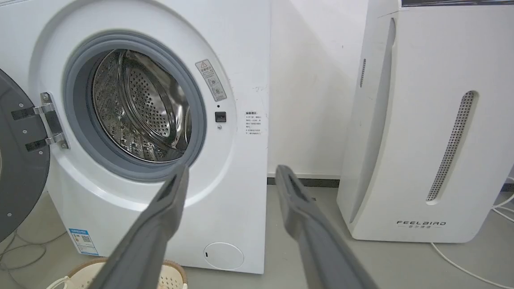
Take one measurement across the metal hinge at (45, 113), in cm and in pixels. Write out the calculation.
Real size ≈ 11.6 cm
Endpoints: (39, 95), (55, 143)
Size in pixels = sqrt((55 - 39)^2 + (143 - 95)^2) = 51 px
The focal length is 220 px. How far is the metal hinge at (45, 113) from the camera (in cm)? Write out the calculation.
Depth = focal length * real size / size in pixels = 220 * 11.6 / 51 = 50.0 cm
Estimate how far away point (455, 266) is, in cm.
61.5
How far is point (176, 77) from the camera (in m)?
0.429
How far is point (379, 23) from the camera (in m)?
0.527
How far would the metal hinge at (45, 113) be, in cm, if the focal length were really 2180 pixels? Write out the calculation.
Depth = focal length * real size / size in pixels = 2180 * 11.6 / 51 = 495.8 cm
